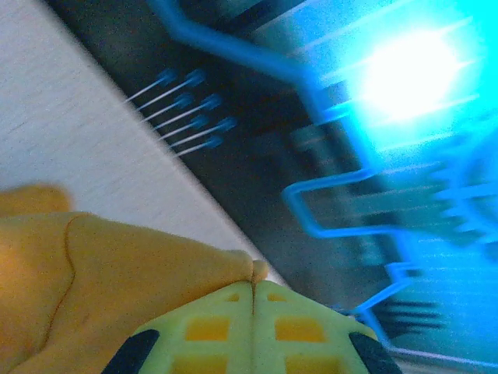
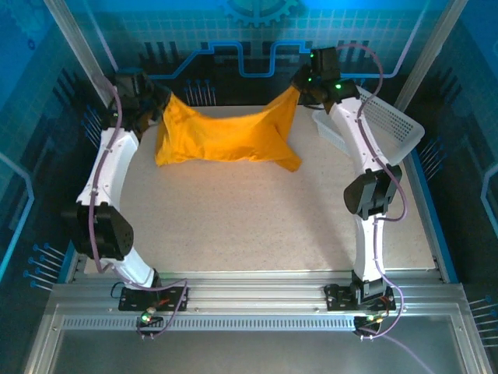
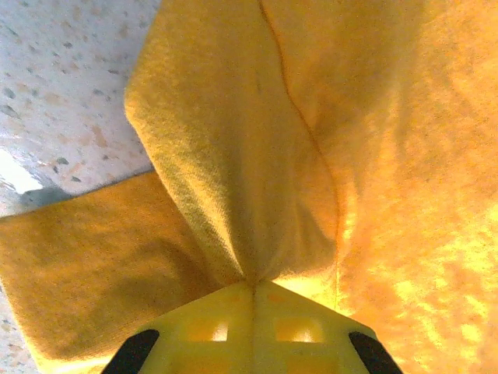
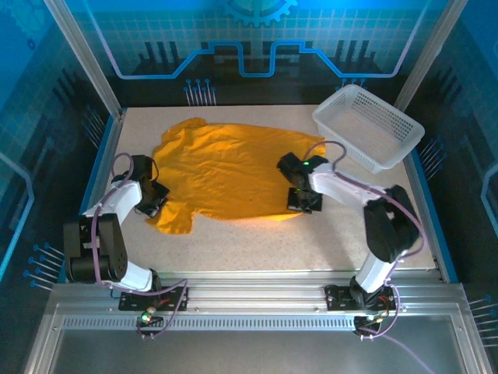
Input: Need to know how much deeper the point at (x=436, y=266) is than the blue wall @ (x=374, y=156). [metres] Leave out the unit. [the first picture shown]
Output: 0.109
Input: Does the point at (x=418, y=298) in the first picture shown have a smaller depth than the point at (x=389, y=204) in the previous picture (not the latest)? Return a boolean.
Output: false
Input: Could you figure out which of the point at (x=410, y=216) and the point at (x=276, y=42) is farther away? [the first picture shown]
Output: point at (x=410, y=216)
